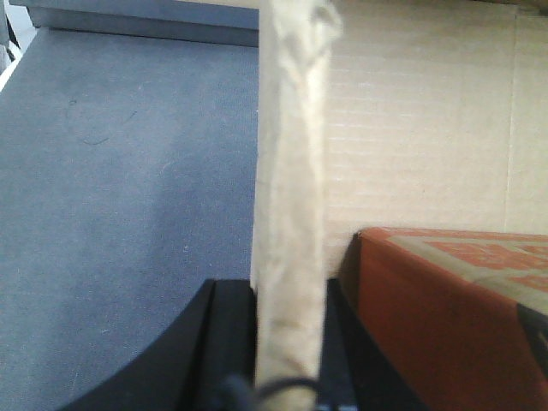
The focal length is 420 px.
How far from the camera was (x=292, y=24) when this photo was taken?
7.4 centimetres

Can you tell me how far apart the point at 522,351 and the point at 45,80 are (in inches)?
29.85

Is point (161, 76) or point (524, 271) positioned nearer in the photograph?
point (524, 271)

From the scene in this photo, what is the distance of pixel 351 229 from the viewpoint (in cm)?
23.8

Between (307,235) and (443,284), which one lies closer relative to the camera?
(307,235)

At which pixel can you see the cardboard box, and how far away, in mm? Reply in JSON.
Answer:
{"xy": [411, 128], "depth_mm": 255}

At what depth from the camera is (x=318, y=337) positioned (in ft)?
0.24

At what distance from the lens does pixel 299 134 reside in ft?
0.25

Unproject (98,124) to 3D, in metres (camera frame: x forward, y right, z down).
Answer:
(0.643, -0.253, -0.095)

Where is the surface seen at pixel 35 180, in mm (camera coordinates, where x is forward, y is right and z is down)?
(598, -322, -10)

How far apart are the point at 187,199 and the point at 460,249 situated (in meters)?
0.47

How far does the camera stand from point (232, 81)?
752 mm

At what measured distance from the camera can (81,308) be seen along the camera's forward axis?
0.49 m

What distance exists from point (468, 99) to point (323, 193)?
0.22m

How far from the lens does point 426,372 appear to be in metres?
0.16

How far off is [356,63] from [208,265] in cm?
35.8

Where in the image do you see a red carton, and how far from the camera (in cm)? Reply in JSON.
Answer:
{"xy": [445, 317], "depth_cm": 14.0}

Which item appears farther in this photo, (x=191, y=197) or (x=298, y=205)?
(x=191, y=197)

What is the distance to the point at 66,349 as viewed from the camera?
454 mm
